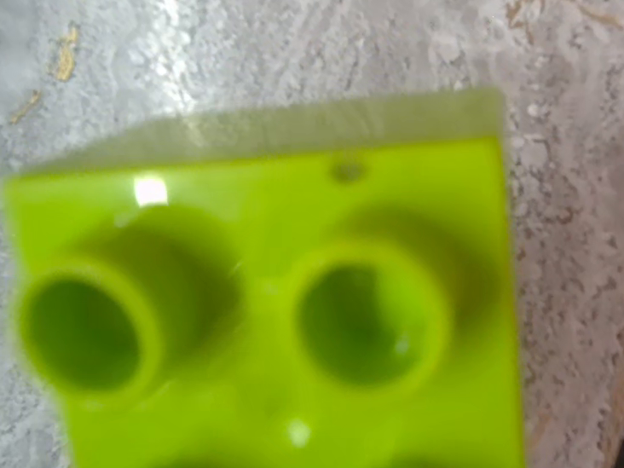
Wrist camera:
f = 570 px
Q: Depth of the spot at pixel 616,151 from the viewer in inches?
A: Its depth is about 3.9 inches.
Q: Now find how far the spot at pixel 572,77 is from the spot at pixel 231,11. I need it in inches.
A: ~2.6 inches
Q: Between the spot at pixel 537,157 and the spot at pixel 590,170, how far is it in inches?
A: Straight line: 0.4 inches.
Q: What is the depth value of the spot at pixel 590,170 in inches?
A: The spot at pixel 590,170 sits about 4.0 inches away.
